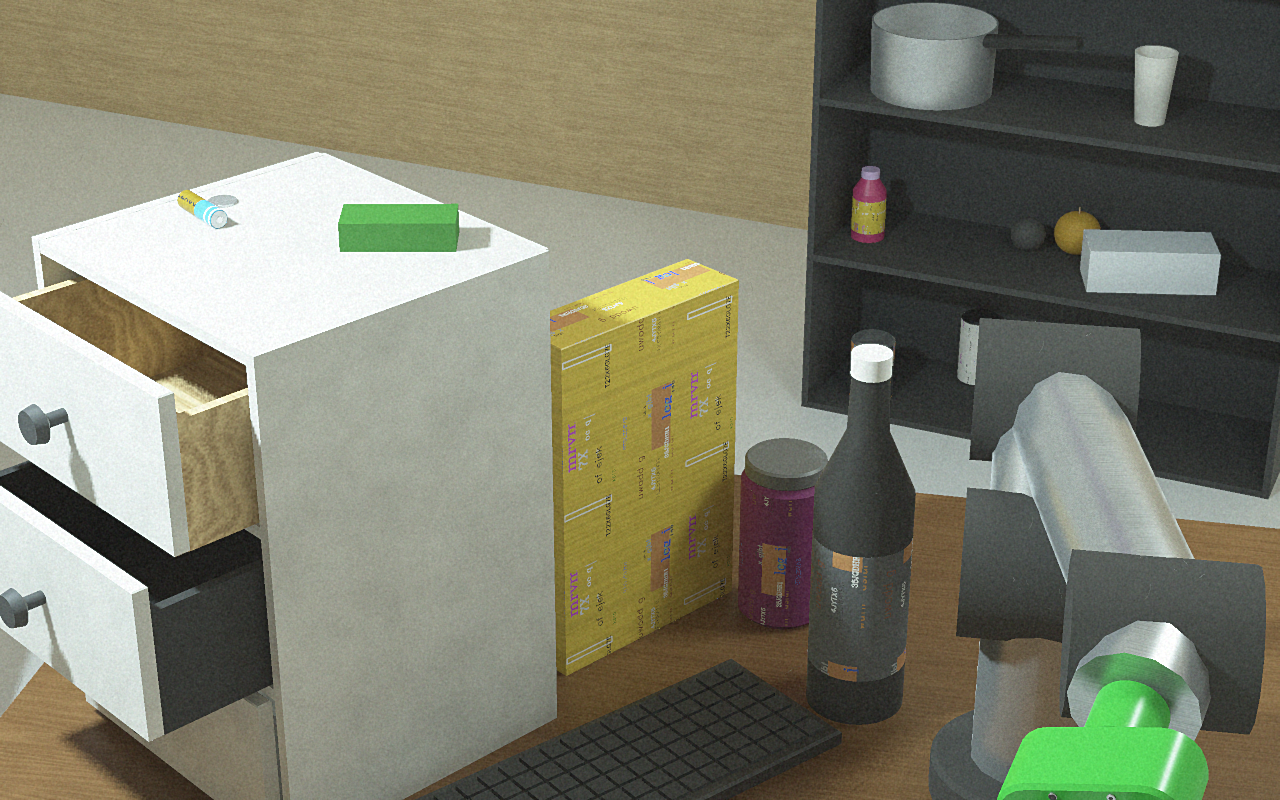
### Find the distance between the battery at [202, 209] and the camera. [m]
1.6 metres.

### Let me check the distance from the jar at [777, 531] to the battery at [202, 209]. [m]
0.5 metres.

### Depth-wise, the jar at [777, 531] or the point at [641, 270]: which comes first?
The jar at [777, 531].

### Is the bottle at [861, 559] less than 0.7 metres from the camera? Write 1 for yes and 0 for no.
0

